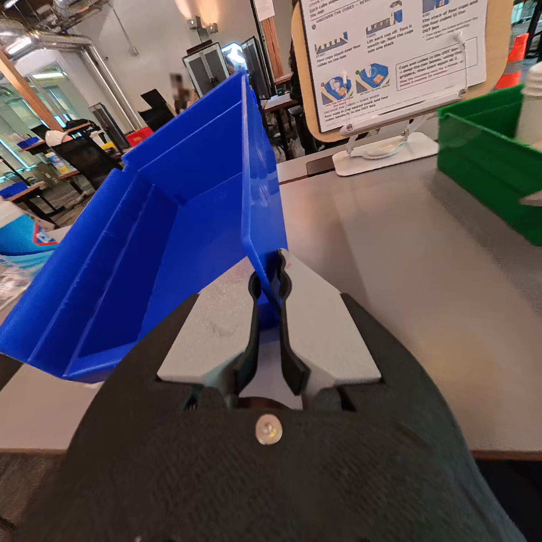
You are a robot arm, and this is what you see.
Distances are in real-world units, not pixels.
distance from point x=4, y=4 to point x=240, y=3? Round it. 4.05 m
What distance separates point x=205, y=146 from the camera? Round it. 0.31 m
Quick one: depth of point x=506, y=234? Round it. 0.30 m
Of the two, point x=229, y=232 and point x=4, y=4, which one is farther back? point x=4, y=4
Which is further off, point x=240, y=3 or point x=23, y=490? point x=240, y=3
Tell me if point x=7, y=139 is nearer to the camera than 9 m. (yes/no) yes
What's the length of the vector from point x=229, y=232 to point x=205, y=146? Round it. 0.14 m
